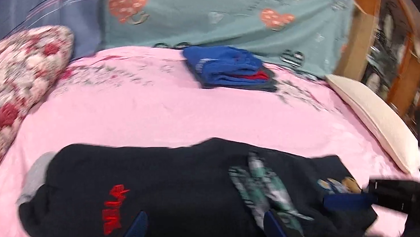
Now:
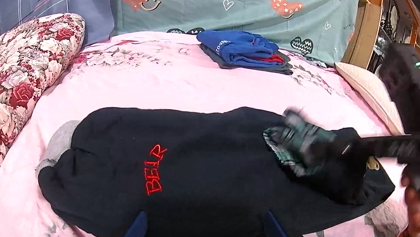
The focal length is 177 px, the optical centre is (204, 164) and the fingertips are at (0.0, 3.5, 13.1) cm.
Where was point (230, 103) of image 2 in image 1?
[205, 130]
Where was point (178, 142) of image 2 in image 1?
[140, 182]
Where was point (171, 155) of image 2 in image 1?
[132, 195]
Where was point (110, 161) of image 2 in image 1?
[77, 199]
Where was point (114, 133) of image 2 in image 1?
[82, 171]
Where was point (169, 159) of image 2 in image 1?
[130, 199]
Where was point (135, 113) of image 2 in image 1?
[102, 151]
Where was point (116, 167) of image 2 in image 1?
[82, 206]
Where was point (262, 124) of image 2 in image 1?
[228, 159]
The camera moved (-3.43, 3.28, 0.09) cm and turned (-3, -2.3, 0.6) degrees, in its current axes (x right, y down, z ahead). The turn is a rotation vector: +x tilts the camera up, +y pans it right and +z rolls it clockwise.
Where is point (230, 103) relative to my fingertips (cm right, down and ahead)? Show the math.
Same point in image 1: (205, 130)
Lens distortion: too large to triangulate
Estimated depth ≈ 29.0 cm
Right of the camera ≈ 4.6 cm
Down from the camera ≈ -10.4 cm
From the fingertips = (right, down, depth) - fingertips = (4.6, -10.4, 29.0) - (0.0, 3.5, 13.1) = (4.6, -13.9, 15.9) cm
Between the fingers? no
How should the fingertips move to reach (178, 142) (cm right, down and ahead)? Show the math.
Same point in image 1: (140, 182)
Lens distortion: too large to triangulate
Estimated depth ≈ 17.7 cm
Right of the camera = (x - centre x) * depth / focal length = (178 - 204) * 17.7 / 177 = -2.6 cm
Down from the camera = (y - centre y) * depth / focal length = (142 - 164) * 17.7 / 177 = -2.2 cm
From the fingertips = (right, down, depth) - fingertips = (-2.6, -2.2, 17.7) - (0.0, 3.5, 13.1) = (-2.6, -5.7, 4.6) cm
Between the fingers? no
